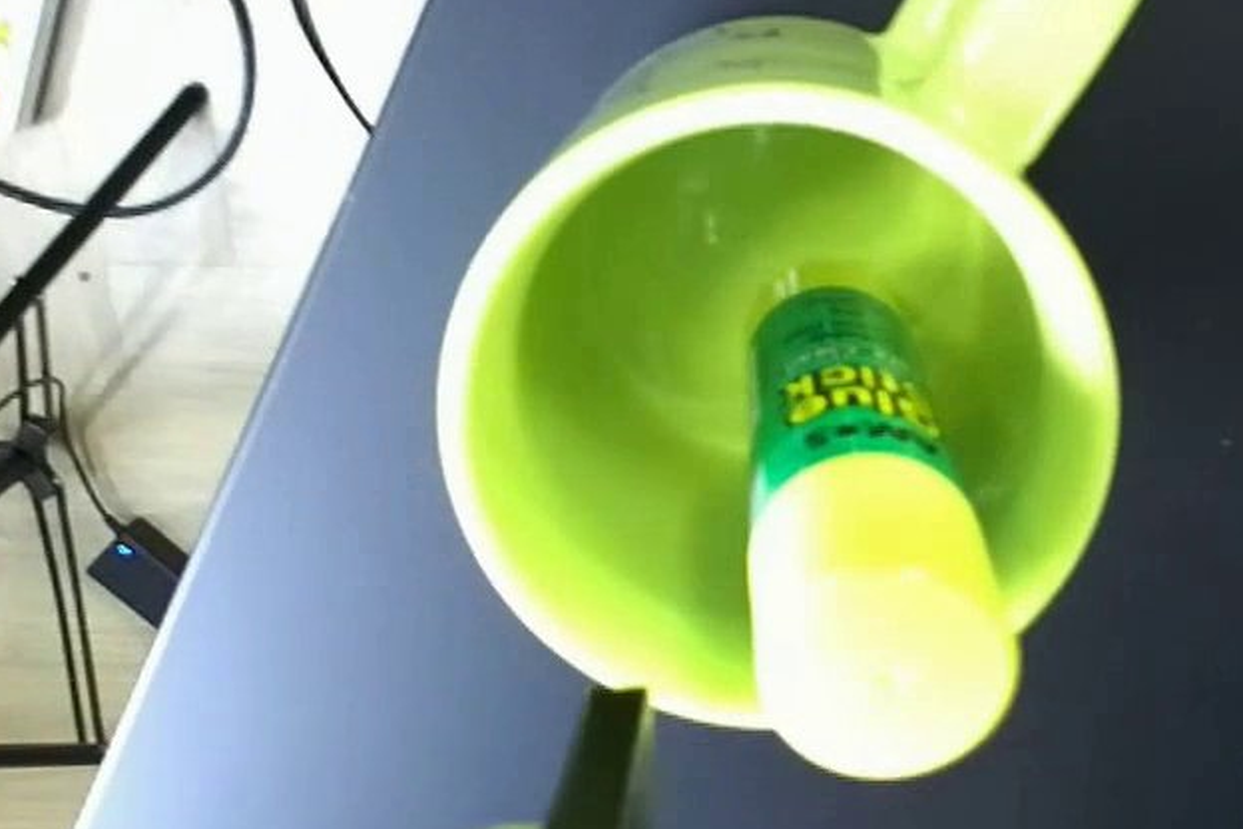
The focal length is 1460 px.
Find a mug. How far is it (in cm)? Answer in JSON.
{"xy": [795, 158], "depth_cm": 25.1}
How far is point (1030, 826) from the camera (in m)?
0.325
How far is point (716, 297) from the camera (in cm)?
26.5
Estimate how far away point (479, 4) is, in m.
0.251
